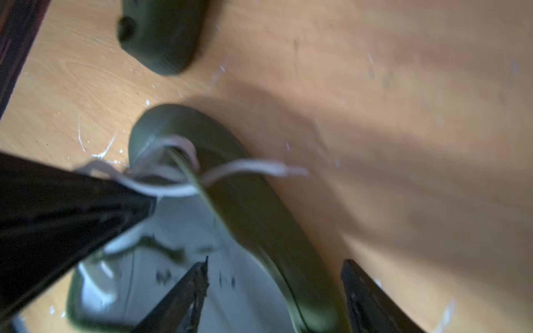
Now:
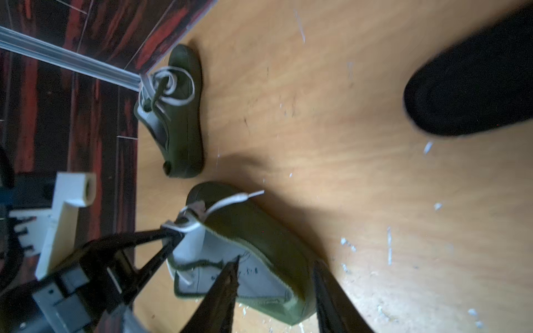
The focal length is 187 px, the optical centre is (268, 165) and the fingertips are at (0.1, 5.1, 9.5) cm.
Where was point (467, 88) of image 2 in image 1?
out of view
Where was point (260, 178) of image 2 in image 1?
[283, 140]
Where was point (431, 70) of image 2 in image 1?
out of view
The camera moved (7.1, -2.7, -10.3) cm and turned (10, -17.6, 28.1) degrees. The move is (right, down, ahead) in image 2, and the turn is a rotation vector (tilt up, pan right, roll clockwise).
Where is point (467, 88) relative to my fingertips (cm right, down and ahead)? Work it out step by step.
Match in image 1: out of view, so can't triangulate
Depth by eye ≈ 13.6 cm
Right of the camera ≈ 14.5 cm
Down from the camera ≈ -5.2 cm
From the fingertips = (right, down, depth) − fingertips = (14.5, -5.2, 13.6) − (0.1, 5.1, 9.5) = (14.4, -10.3, 4.1) cm
Between the fingers? no
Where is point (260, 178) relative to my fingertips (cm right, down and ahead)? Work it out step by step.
Match in image 1: (283, 140)
Lens distortion: small
Without the rotation = (283, 140) rotated by (-10, 17.6, -28.1) degrees = (335, 152)
Shift in x = 335 − 260 = 75 px
Pixels from centre = 335 − 268 = 67 px
Depth = (focal length × move right − pixels from centre × move ahead) ÷ shift = (187 × 7.1 − 67 × (-10.3)) ÷ 75 = (1327.7 − (-690.1)) ÷ 75 = 2017.8 ÷ 75 = 26.9 cm
Right of the camera ≈ -1.0 cm
Down from the camera ≈ 1.8 cm
From the fingertips = (right, down, depth) − fingertips = (-1.0, 1.8, 26.9) − (0.1, 5.1, 9.5) = (-1.1, -3.3, 17.4) cm
Between the fingers? no
